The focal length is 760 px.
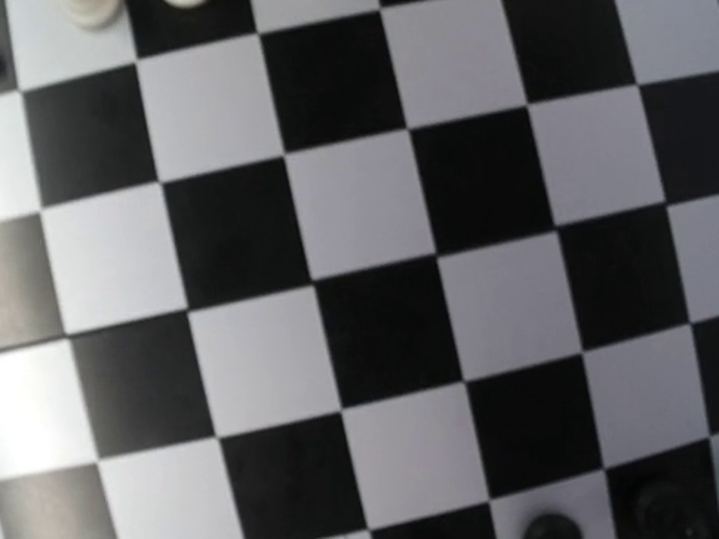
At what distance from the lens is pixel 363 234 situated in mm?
186

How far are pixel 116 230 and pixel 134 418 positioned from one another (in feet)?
0.155

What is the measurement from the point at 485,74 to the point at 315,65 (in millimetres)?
43

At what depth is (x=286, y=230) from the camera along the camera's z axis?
185mm

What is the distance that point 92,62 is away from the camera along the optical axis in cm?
18.2

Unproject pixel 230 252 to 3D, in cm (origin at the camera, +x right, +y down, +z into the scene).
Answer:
(-3.2, -0.4, 18.4)

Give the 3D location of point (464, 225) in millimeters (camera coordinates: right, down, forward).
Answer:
(26, -11, 187)

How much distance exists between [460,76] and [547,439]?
0.095 metres

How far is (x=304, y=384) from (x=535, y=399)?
0.059 m

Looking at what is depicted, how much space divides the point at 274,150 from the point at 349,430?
0.072 meters

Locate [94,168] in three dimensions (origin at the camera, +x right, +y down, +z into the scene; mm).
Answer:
(-66, -25, 182)

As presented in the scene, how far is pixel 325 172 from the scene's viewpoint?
7.29 inches

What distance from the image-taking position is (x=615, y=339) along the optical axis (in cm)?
19.0

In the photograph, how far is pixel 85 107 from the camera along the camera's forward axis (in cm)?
18.2

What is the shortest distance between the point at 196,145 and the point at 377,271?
5.5cm

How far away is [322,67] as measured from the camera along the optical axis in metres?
0.185

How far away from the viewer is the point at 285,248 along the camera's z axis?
0.185m

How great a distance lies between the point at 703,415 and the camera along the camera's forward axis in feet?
0.629
